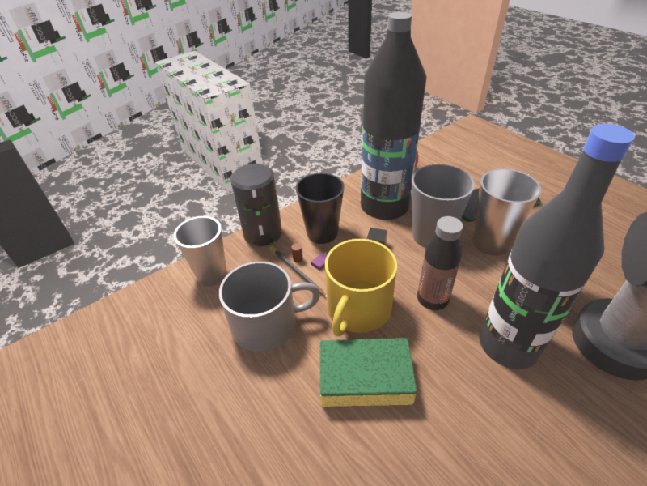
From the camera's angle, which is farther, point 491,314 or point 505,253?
point 505,253

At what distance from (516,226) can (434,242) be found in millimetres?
169

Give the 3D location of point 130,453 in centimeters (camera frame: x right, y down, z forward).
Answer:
(-21.3, 23.1, 45.8)

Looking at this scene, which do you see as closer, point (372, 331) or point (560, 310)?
point (560, 310)

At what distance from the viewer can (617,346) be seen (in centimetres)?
49.1

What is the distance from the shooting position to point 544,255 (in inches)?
15.40

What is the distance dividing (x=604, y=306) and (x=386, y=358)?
29.3 centimetres

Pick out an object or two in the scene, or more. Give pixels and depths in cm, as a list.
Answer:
- bottle [391, 121]: 59.5 cm
- cap [297, 253]: 64.1 cm
- mug [360, 273]: 60.9 cm
- cup [205, 254]: 57.4 cm

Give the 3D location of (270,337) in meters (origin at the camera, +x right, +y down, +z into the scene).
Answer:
(-0.067, 0.119, 0.527)

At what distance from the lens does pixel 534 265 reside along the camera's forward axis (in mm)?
405

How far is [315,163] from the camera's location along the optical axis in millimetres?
2553

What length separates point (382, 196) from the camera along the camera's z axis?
0.689 m

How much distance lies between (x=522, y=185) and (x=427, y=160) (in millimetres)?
259

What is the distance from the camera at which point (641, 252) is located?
1.390ft

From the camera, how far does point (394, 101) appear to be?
1.883 ft

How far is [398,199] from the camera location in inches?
27.37

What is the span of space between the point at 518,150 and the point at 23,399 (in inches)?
36.77

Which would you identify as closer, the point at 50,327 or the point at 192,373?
the point at 192,373
